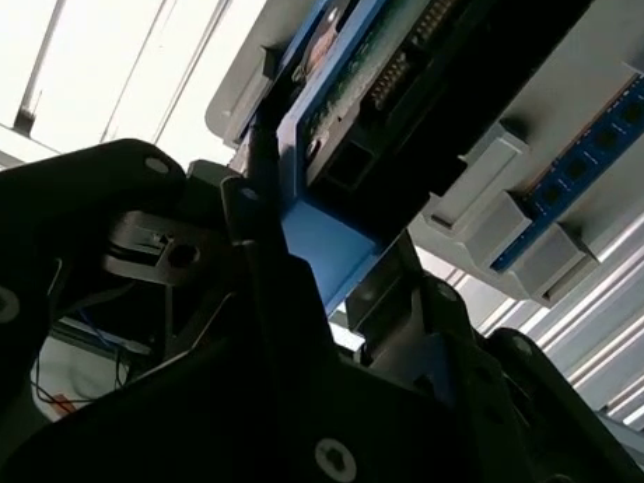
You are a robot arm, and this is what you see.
By my estimate, pixel [461, 13] is 96 mm from the camera.
Seen from the camera, pixel [396, 410] lies at a depth of 81 mm.
From where the picture was taken, pixel [58, 360] is about 1242 mm away.
